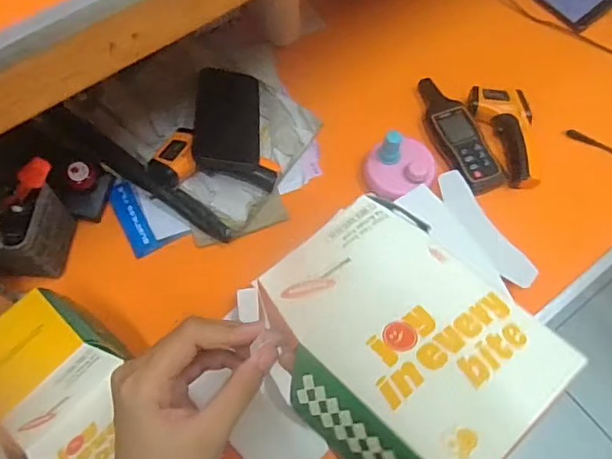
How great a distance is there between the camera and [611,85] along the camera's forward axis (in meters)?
0.833

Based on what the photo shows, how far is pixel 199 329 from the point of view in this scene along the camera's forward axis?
0.910 ft

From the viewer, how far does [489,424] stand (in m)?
0.240

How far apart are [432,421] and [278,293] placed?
0.352 ft

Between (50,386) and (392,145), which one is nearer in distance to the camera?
(50,386)

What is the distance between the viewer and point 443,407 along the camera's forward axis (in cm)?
24.3

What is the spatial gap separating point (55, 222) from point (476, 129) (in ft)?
1.834

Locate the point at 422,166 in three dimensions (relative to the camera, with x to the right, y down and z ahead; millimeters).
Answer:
(148, -80, 677)

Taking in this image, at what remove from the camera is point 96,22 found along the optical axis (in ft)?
1.240

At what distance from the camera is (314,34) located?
0.817m

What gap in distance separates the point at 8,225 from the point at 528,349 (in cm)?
52.2

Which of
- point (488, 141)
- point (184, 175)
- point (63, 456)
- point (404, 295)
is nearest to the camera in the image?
point (404, 295)

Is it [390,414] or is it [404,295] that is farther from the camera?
[404,295]

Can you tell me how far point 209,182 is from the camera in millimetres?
690

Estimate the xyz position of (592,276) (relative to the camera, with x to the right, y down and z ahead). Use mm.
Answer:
(346, 56, 645)

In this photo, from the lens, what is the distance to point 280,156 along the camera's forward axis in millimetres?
715

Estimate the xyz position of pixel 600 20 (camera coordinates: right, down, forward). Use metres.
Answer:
(0.460, -0.327, 0.831)

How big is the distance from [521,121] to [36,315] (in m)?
0.618

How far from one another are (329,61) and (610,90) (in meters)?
0.442

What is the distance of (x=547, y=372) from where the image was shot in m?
0.264

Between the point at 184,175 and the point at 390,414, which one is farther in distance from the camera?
the point at 184,175

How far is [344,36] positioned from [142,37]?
491 mm

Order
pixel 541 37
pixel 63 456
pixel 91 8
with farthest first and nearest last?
pixel 541 37
pixel 63 456
pixel 91 8
